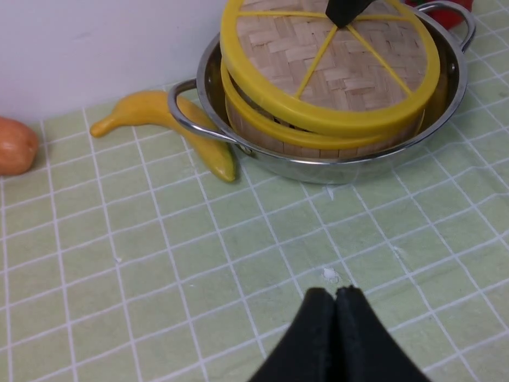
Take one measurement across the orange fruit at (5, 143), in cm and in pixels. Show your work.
Real span ≈ 5.9 cm
Edges: (5, 117), (5, 175)
Span in the image = 175 - 117 = 58 px
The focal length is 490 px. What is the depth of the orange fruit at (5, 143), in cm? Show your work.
Distance = focal length * real span / span in the image = 490 * 5.9 / 58 = 49.8 cm
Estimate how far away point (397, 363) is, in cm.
8.2
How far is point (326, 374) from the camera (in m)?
0.085
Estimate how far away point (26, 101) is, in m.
0.557
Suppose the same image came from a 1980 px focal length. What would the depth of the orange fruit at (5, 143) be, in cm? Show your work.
Distance = focal length * real span / span in the image = 1980 * 5.9 / 58 = 201.4 cm
